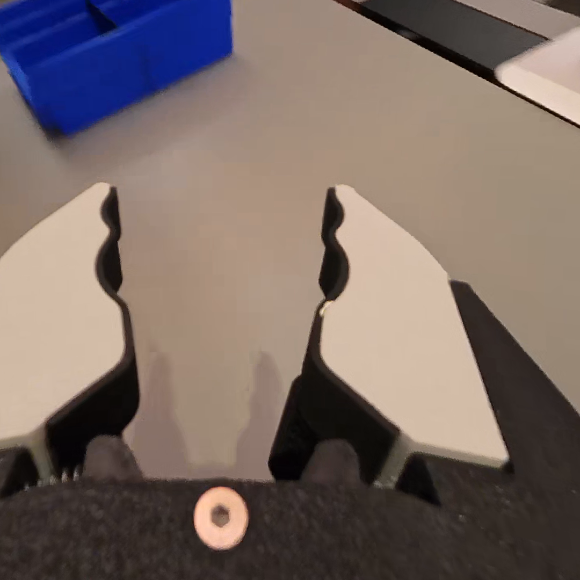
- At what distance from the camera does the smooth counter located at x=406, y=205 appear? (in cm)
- About 42.1 cm.
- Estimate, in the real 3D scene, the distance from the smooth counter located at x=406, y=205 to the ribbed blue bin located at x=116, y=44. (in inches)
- Just about 14.6 in.
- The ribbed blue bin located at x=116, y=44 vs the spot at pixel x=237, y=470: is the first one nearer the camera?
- No
